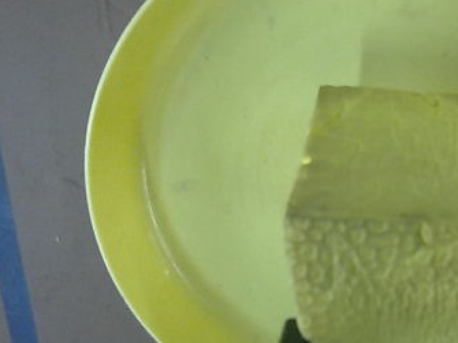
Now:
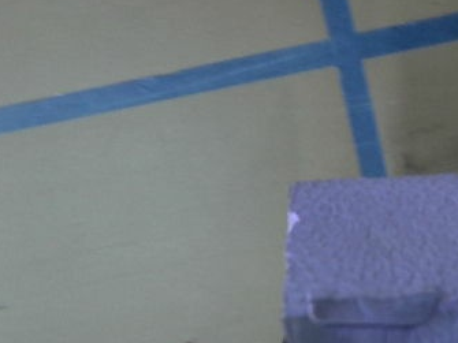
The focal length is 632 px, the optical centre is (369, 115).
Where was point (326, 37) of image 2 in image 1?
out of view
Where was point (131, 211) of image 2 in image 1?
out of view
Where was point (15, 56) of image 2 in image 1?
out of view
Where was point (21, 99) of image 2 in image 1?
out of view
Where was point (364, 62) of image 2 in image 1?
out of view
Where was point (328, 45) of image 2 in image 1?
out of view
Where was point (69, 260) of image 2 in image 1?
out of view
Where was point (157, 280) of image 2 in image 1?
out of view
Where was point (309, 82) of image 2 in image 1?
out of view
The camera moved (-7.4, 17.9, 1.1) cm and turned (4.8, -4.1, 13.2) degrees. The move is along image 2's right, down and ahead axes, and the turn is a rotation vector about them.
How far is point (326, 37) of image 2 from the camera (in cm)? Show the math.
In image 1: out of view, so can't triangulate
Estimated depth ≈ 23.1 cm
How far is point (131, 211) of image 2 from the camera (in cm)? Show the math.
In image 1: out of view, so can't triangulate
Estimated depth ≈ 25.1 cm
